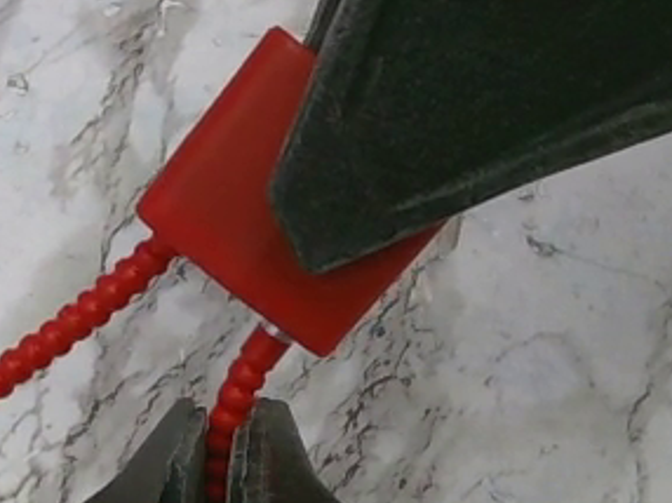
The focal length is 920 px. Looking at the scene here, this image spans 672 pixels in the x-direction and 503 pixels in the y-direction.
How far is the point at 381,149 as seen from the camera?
0.356 ft

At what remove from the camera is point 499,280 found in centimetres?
28.2

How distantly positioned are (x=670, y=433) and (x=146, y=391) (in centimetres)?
15.0

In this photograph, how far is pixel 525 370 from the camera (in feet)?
0.888

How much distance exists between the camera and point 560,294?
0.281 meters

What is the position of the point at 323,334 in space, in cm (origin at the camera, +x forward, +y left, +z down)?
(12.2, 0.2, 1.1)

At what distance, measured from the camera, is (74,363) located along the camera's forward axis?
266 millimetres

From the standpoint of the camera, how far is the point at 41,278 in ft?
0.907

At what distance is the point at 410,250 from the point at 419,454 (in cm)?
15.1

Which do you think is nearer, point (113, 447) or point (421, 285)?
point (113, 447)

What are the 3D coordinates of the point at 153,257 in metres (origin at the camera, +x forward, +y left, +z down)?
(0.121, 0.024, 0.001)

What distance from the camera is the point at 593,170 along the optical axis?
298mm

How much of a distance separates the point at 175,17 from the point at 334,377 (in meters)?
0.137

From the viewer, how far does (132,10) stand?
1.037 ft

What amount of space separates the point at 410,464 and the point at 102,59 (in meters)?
0.166

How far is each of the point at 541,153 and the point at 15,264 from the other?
0.691 ft

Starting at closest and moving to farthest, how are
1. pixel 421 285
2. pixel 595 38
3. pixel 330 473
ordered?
pixel 595 38 < pixel 330 473 < pixel 421 285

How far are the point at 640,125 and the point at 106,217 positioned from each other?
210 mm

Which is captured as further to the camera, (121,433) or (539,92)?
(121,433)

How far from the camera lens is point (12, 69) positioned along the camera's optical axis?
0.306 m

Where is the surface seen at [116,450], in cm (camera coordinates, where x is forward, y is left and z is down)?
(25.7, 6.3, 5.7)

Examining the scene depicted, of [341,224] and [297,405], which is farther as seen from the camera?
[297,405]

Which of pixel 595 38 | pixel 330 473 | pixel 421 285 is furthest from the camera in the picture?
pixel 421 285
